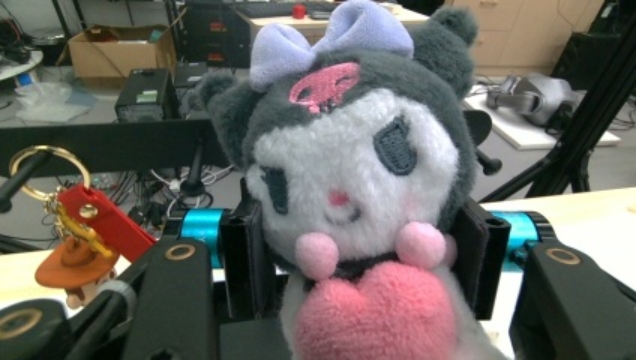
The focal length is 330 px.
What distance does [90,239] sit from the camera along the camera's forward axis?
0.161m

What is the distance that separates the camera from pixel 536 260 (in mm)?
64

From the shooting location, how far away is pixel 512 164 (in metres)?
1.724

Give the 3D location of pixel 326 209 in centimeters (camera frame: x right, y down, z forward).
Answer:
(0.2, 0.7, 7.4)

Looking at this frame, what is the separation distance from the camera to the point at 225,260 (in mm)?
76

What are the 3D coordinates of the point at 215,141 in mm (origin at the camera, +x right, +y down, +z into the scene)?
(-49, -18, 155)

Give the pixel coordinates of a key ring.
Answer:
(71, 218)

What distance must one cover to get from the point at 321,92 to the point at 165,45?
247.6 cm

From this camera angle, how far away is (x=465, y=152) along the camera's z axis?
0.074 m

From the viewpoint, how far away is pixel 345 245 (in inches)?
2.90

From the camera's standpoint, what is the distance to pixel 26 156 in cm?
13.8

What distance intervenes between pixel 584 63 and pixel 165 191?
3.045 meters

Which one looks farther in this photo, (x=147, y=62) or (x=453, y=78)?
(x=147, y=62)

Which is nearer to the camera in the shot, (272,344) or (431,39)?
(431,39)

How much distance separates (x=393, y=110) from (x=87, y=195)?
153 millimetres

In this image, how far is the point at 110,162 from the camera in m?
0.150

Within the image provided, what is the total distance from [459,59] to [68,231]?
0.614ft

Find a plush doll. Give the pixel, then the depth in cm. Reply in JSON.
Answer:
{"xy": [353, 173], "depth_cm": 7.1}

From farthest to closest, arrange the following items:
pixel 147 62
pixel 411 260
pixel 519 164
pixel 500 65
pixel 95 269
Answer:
pixel 500 65
pixel 147 62
pixel 519 164
pixel 95 269
pixel 411 260
